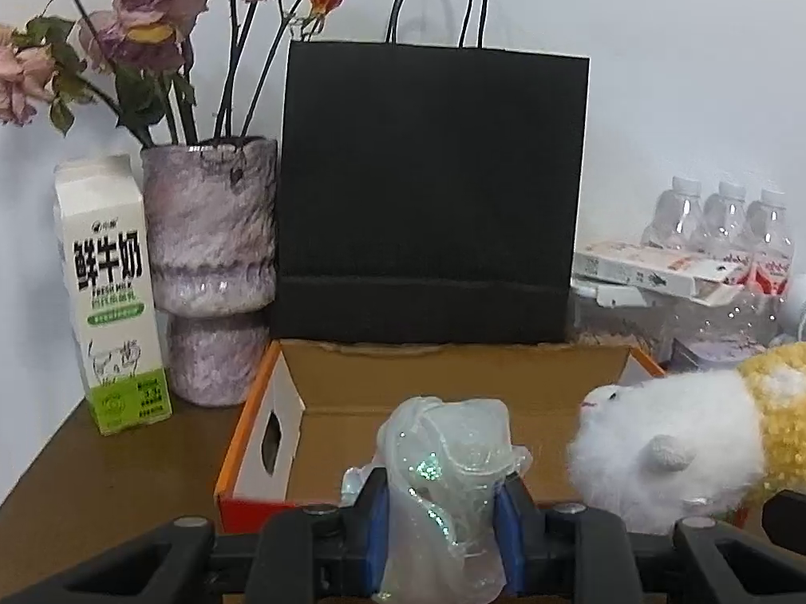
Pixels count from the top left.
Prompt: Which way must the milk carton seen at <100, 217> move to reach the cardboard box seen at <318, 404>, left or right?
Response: right

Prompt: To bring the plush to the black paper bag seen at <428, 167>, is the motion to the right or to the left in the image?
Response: left

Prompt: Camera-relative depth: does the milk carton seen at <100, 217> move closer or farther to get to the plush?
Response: closer

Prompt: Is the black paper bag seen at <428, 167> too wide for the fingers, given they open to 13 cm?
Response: yes

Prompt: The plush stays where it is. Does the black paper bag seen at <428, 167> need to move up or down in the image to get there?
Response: down

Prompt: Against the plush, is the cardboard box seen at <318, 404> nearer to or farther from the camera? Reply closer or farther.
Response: farther

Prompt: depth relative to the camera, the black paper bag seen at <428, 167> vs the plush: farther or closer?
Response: farther

